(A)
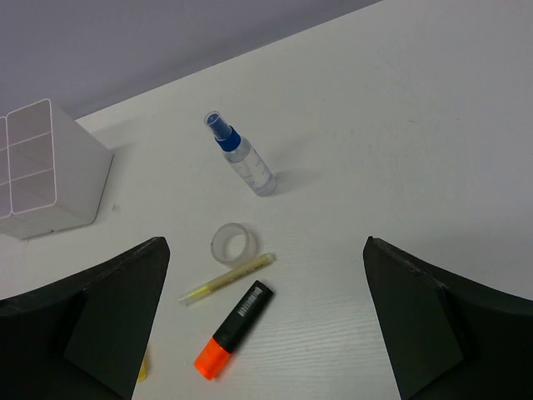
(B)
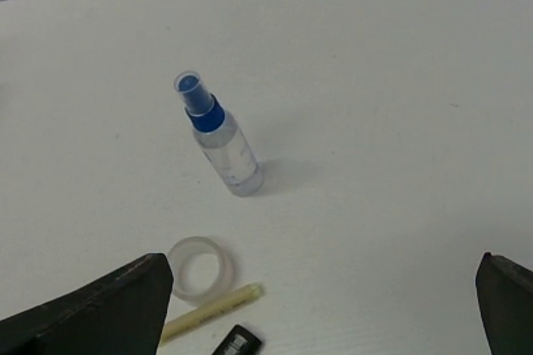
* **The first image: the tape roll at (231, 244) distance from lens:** 39.1 cm
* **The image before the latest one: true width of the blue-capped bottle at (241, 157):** 3.1 cm
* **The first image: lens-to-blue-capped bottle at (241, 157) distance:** 34.2 cm
